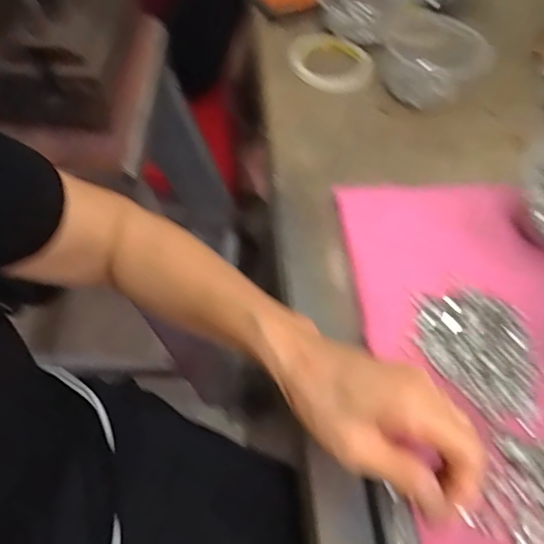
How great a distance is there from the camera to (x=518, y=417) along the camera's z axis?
0.336m

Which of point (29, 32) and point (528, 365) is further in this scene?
point (29, 32)

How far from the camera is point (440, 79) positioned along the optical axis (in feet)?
1.720

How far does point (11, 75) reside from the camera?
1.623 feet

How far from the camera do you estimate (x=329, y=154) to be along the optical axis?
0.488m

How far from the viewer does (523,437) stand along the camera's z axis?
329mm

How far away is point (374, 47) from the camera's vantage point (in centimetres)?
57.3

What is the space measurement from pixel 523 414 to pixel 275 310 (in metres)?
0.202

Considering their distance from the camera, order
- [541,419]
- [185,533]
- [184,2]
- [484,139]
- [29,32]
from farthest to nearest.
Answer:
[184,2] → [484,139] → [29,32] → [185,533] → [541,419]

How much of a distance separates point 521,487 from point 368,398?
15.3 centimetres

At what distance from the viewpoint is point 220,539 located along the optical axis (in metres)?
0.422

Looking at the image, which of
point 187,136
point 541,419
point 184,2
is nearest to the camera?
point 541,419

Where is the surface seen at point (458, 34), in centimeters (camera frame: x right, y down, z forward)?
(22.1, -28.1, 54.1)

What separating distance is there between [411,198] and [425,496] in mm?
288

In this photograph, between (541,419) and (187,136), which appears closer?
(541,419)

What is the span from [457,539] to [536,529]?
54mm

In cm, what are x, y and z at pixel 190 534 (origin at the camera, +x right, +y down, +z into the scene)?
(-7.5, 24.4, 42.2)

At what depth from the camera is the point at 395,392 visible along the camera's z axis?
251mm

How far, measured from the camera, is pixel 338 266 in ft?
1.377

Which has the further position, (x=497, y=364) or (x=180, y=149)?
(x=180, y=149)

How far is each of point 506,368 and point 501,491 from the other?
90 millimetres

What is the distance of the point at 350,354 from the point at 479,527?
0.148 metres

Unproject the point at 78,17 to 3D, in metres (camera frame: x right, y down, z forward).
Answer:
(-0.220, -0.289, 0.523)
